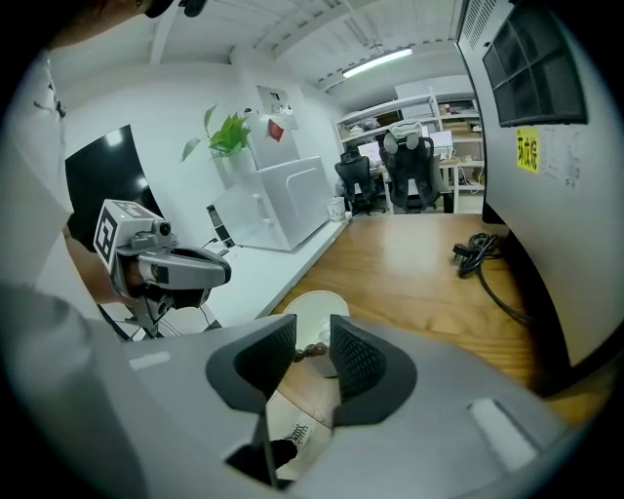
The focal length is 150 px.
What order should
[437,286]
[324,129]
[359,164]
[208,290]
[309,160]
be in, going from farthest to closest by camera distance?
[324,129] → [359,164] → [309,160] → [437,286] → [208,290]

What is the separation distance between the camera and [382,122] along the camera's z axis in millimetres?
2987

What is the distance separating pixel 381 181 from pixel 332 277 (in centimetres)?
259.7

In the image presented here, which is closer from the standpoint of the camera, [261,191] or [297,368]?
[297,368]

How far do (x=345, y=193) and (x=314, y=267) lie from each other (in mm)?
2248

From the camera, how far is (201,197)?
1.04m

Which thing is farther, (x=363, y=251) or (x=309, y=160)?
(x=309, y=160)

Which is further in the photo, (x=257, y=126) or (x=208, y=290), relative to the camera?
(x=257, y=126)

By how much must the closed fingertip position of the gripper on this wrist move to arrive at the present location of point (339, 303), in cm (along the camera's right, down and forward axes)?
(3.8, 1.3, 5.5)

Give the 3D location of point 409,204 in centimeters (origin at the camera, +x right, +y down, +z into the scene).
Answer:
(99.4, -43.0, 131.7)

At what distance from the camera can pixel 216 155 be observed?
1.191 feet

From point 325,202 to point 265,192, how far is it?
0.866 feet

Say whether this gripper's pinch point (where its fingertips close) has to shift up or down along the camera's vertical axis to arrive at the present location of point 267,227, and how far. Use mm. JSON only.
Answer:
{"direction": "up", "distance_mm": 109}

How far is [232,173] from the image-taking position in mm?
382

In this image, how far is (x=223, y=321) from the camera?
281mm

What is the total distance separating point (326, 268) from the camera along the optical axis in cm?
38.0

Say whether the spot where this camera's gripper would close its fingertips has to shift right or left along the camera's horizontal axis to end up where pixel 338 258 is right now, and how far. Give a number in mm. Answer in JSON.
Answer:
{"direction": "right", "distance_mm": 79}

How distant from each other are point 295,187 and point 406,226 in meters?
0.37

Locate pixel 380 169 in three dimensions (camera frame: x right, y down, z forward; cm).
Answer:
(109.4, -124.1, 209.0)

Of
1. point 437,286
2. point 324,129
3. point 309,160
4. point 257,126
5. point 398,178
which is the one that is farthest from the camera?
point 324,129

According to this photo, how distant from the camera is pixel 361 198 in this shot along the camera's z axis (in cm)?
225.8

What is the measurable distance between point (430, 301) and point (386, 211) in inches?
99.79

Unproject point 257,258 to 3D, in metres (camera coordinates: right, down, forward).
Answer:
(-0.198, 0.046, 0.512)

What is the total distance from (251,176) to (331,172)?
249.4cm

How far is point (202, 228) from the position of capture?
3.488 feet

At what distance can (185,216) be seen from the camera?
0.95 metres

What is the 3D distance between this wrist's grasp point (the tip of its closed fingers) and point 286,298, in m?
0.24
